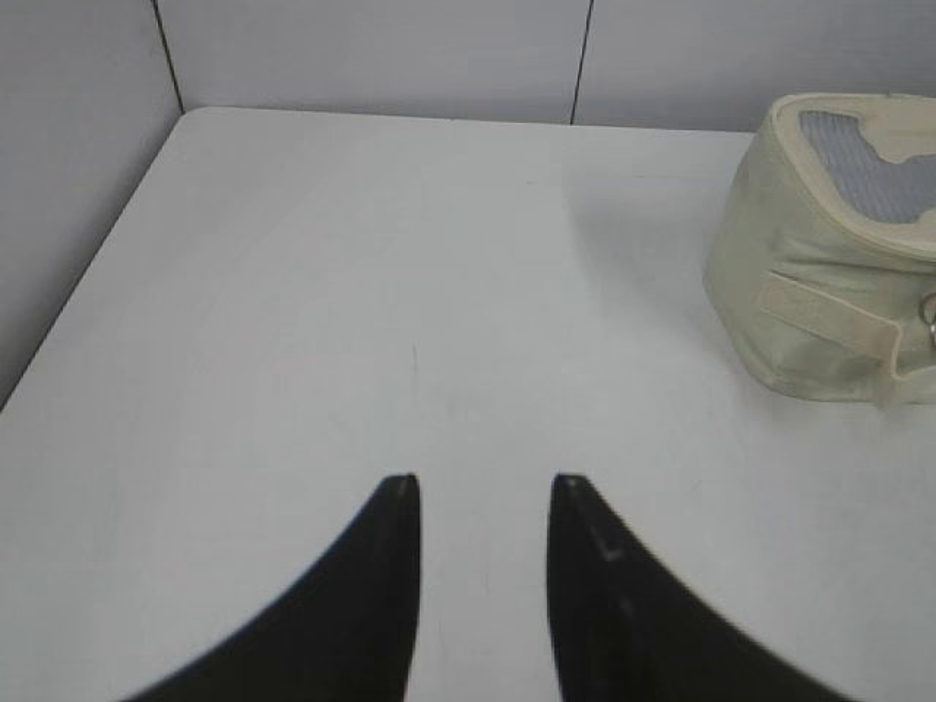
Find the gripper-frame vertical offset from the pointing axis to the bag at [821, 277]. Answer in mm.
down by 40
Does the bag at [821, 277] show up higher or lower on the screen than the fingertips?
higher
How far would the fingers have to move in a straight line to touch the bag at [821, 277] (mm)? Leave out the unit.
345
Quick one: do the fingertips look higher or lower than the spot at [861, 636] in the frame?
higher
